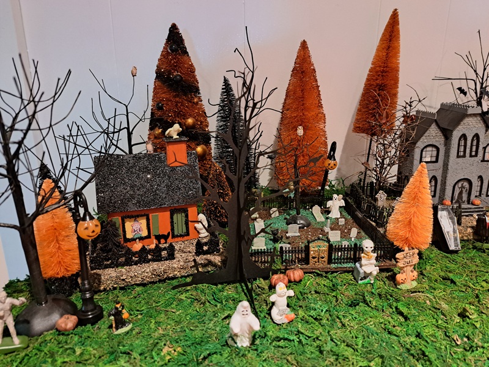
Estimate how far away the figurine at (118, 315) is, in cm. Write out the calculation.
Endpoints: (116, 301), (125, 332)
Actual span ~ 3.6 cm
Span in the image = sqrt((125 - 116)**2 + (332 - 301)**2) = 32 px
Focal length ~ 340 px
Depth = focal length * actual span / span in the image = 340 * 3.6 / 32 = 38.2 cm
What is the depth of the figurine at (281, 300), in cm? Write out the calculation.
Endpoints: (280, 282), (281, 324)
Actual span ~ 4.9 cm
Span in the image = sqrt((281 - 280)**2 + (324 - 282)**2) = 42 px
Depth = focal length * actual span / span in the image = 340 * 4.9 / 42 = 39.7 cm
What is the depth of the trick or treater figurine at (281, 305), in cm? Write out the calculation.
Endpoints: (280, 282), (282, 324)
Actual span ~ 4.9 cm
Span in the image = sqrt((282 - 280)**2 + (324 - 282)**2) = 42 px
Depth = focal length * actual span / span in the image = 340 * 4.9 / 42 = 39.7 cm
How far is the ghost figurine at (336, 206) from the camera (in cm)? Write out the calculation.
Endpoints: (335, 194), (335, 218)
Actual span ~ 4.9 cm
Span in the image = 218 - 194 = 24 px
Depth = focal length * actual span / span in the image = 340 * 4.9 / 24 = 69.4 cm
